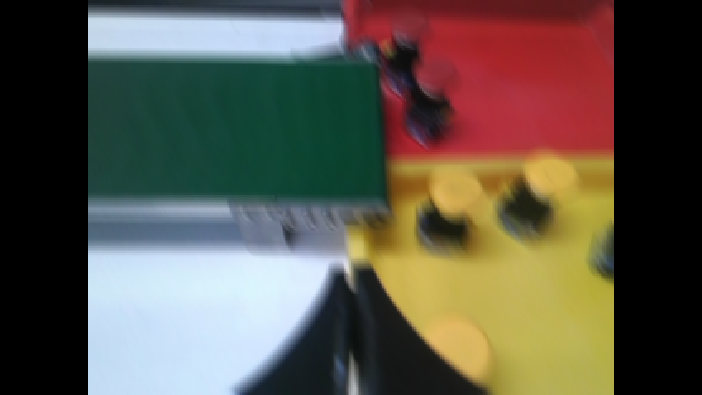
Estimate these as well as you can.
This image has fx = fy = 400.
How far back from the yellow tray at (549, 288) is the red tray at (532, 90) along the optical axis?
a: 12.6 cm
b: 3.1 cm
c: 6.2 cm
a

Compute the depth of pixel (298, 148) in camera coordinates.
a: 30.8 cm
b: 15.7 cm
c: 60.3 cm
a

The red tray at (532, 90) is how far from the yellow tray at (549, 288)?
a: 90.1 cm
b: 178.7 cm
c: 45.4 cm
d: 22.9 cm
d

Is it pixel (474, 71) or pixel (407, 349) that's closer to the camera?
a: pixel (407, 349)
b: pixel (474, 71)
a

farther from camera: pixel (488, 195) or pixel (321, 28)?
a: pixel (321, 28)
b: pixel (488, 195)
a

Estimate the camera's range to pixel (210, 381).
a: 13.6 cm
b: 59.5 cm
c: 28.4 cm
c

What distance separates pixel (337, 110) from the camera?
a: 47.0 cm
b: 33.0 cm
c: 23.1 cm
b

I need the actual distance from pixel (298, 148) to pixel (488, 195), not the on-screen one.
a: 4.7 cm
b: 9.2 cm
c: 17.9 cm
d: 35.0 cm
c

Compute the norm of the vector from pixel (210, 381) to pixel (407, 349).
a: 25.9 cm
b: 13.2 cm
a

